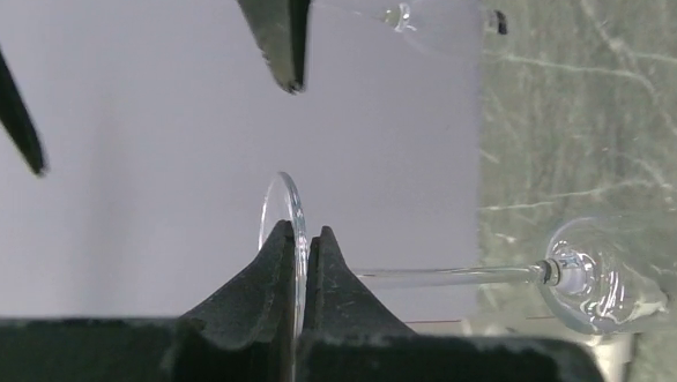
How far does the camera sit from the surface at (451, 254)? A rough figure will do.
From the lens, the surface at (451, 254) is about 0.79 metres away.
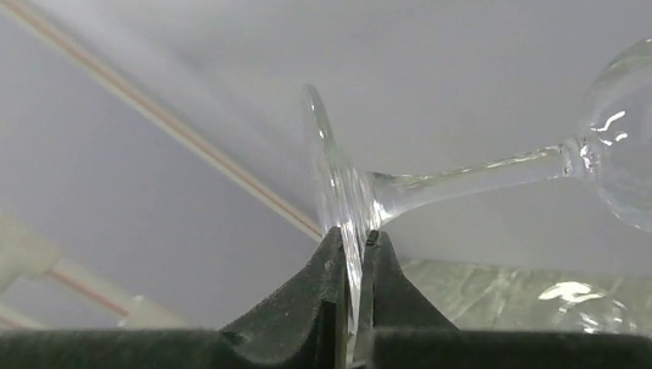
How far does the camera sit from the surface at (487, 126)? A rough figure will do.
From the lens, the surface at (487, 126) is about 0.59 metres away.
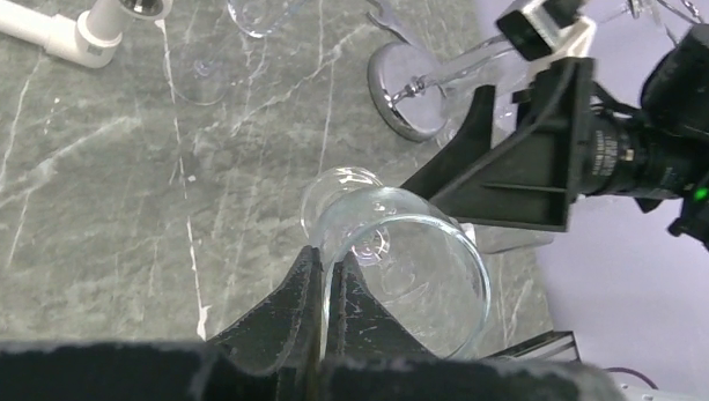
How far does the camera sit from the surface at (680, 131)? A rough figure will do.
From the lens, the surface at (680, 131) is about 0.32 metres away.
